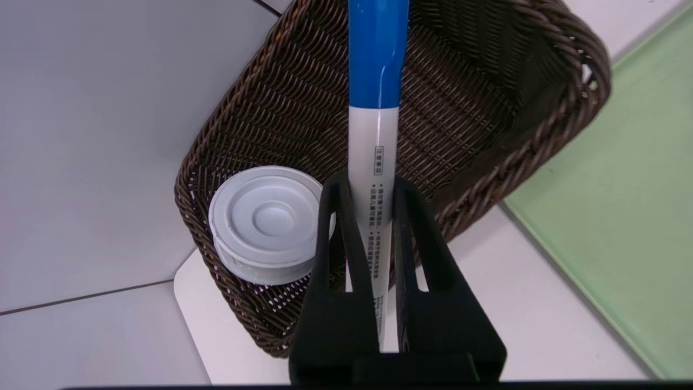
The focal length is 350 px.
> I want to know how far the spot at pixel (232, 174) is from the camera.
346mm
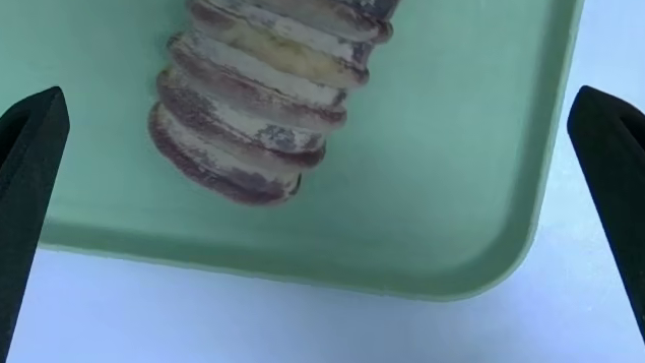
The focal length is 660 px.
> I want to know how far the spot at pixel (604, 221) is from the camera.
112mm
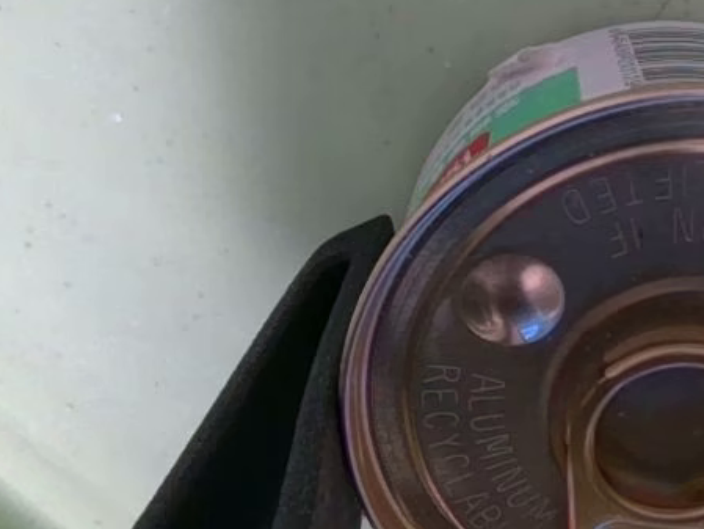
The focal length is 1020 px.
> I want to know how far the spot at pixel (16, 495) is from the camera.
157mm
